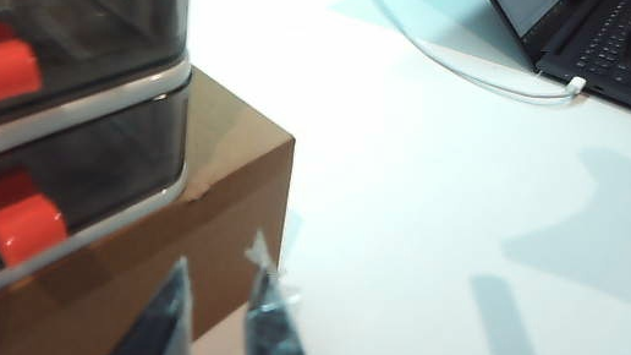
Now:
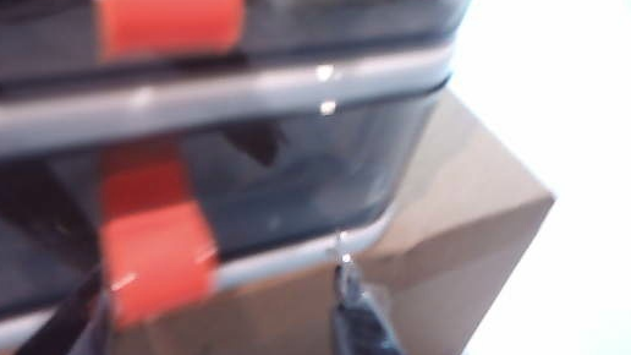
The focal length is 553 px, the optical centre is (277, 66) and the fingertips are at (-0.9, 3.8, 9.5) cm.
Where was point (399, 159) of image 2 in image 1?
[177, 139]
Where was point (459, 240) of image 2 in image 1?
[236, 181]
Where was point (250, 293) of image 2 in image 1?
[98, 246]
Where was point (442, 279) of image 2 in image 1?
[234, 211]
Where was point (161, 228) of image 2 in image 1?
[27, 205]
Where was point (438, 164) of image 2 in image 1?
[217, 139]
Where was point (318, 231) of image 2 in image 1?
[137, 197]
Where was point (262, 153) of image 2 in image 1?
[86, 157]
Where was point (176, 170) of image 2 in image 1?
[28, 176]
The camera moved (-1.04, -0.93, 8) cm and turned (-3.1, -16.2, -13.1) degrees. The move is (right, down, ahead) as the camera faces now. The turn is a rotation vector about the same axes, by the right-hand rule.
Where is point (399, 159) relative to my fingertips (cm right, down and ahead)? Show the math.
Match in image 1: (177, 139)
Lens distortion: small
With the camera's turn undone = (177, 139) rotated by (3.1, 16.2, 13.1) degrees = (323, 102)
Shift in x = 323 - 399 = -76 px
Pixels from centre = 323 - 277 = 46 px
Depth = (focal length · move right - pixels from centre · move ahead) / shift = (553 · (-1.04) - 46 · 8) / (-76) = (-575.12 - 368) / (-76) = -943.12 / (-76) = 12.4 cm
Right of the camera = (x - centre x) · depth / focal length = (399 - 277) · 12.4 / 553 = 2.7 cm
Down from the camera = (y - centre y) · depth / focal length = (159 - 66) · 12.4 / 553 = 2.1 cm
Offset = (right, down, depth) - fingertips = (2.7, 2.1, 12.4) - (-0.9, 3.8, 9.5) = (3.6, -1.7, 2.9) cm
Would closing now pinch that exact spot? no
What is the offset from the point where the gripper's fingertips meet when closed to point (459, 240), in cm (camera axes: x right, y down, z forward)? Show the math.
Match in image 1: (236, 181)
Lens distortion: small
With the camera's turn undone = (236, 181) rotated by (3.1, 16.2, 13.1) degrees = (370, 157)
Shift in x = 370 - 459 = -89 px
Pixels from centre = 370 - 277 = 93 px
Depth = (focal length · move right - pixels from centre · move ahead) / shift = (553 · (-1.04) - 93 · 8) / (-89) = (-575.12 - 744) / (-89) = -1319.12 / (-89) = 14.8 cm
Right of the camera = (x - centre x) · depth / focal length = (459 - 277) · 14.8 / 553 = 4.9 cm
Down from the camera = (y - centre y) · depth / focal length = (240 - 66) · 14.8 / 553 = 4.7 cm
Offset = (right, down, depth) - fingertips = (4.9, 4.7, 14.8) - (-0.9, 3.8, 9.5) = (5.8, 0.9, 5.3) cm
Would closing now pinch that exact spot? no
